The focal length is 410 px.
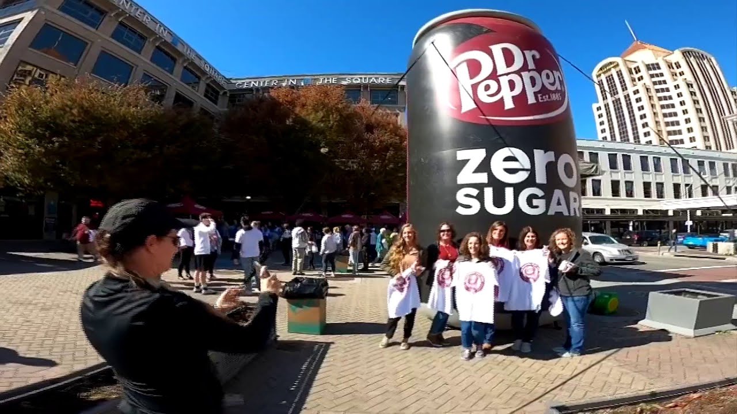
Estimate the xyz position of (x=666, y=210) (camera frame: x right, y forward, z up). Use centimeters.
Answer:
(3271, 4522, -35)

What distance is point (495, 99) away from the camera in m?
6.25

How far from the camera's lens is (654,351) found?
5578 millimetres

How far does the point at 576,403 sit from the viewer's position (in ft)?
11.9

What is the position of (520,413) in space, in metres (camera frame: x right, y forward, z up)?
(1.41, 3.81, -1.91)

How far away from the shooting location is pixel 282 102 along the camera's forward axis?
27766mm

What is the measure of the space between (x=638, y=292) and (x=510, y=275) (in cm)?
700

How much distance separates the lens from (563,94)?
22.1 ft

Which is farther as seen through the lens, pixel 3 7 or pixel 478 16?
pixel 3 7

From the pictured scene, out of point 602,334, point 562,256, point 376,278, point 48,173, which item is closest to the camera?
point 562,256

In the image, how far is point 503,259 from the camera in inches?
220

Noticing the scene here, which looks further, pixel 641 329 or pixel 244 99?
pixel 244 99

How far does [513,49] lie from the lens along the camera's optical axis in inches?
253

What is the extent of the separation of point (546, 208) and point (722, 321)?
3.63 metres

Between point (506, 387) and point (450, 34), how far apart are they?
17.5ft

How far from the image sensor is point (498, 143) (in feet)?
20.3

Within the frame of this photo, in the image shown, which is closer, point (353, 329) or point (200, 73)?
point (353, 329)

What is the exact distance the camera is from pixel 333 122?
87.6ft

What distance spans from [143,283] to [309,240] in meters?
15.1

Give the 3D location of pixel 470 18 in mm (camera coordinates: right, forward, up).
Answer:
(1689, 6809, 3127)

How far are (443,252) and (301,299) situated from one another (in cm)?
227

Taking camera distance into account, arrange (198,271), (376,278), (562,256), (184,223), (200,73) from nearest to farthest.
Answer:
(184,223)
(562,256)
(198,271)
(376,278)
(200,73)

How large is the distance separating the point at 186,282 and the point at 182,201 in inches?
402
